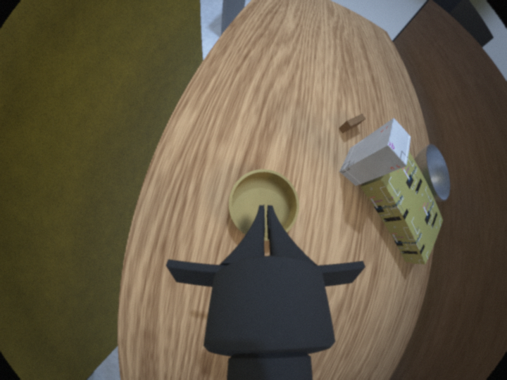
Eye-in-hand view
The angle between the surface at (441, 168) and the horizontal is 78 deg.
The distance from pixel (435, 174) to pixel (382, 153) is 0.320 m.
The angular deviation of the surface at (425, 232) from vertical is 90 deg.
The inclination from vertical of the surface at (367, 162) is 0 deg.
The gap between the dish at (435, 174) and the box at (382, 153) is 0.137 m.
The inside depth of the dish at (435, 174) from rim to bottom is 0.050 m.
